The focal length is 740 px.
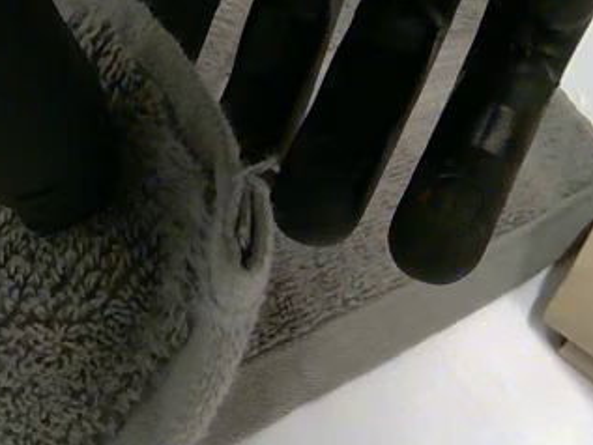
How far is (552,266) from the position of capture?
11.71 inches

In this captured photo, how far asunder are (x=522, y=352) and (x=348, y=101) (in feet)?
0.554

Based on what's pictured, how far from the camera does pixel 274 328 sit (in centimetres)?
21.1

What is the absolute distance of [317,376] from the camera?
0.702 ft

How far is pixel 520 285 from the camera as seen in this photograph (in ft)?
0.927

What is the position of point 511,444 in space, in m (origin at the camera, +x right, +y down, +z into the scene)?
(0.069, 0.072, 0.245)

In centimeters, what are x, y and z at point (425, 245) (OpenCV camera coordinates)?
(2.0, 0.4, 12.0)

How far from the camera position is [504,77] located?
4.76 inches

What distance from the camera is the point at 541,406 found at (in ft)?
0.855

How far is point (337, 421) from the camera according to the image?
212 mm

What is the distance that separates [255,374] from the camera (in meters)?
0.203

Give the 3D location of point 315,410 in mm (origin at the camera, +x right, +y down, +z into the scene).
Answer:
(5, 54, 209)

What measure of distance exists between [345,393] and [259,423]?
32mm

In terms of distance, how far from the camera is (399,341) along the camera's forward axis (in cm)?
23.7
